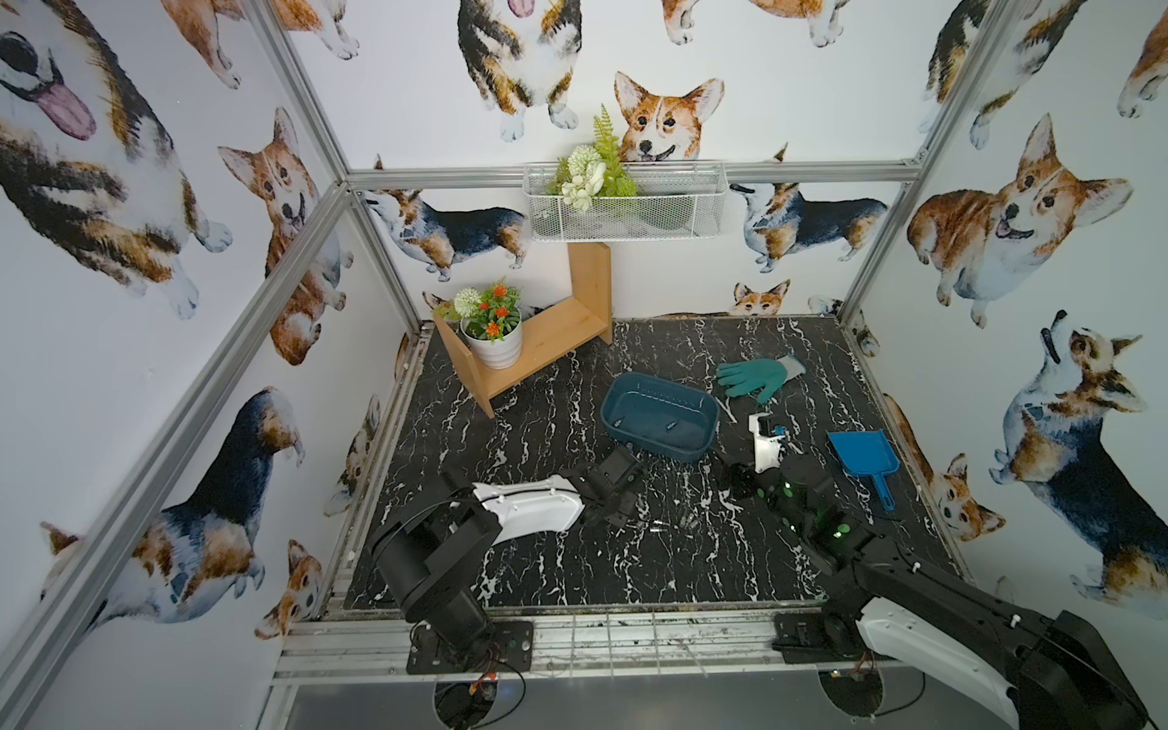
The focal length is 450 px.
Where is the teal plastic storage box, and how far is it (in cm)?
(662, 417), 105.3 cm
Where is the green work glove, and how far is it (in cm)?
(740, 378), 109.8 cm
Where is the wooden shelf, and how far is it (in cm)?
(551, 334), 113.8 cm
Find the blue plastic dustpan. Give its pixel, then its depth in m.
(863, 453), 0.978 m
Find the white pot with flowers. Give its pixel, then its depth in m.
(491, 321), 0.941 m
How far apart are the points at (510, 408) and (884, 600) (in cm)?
78.9
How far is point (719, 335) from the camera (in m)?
1.216
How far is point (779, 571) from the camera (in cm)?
83.2
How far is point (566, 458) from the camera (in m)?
0.980
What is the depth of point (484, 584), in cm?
82.1
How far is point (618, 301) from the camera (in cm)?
123.2
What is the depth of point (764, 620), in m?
0.789
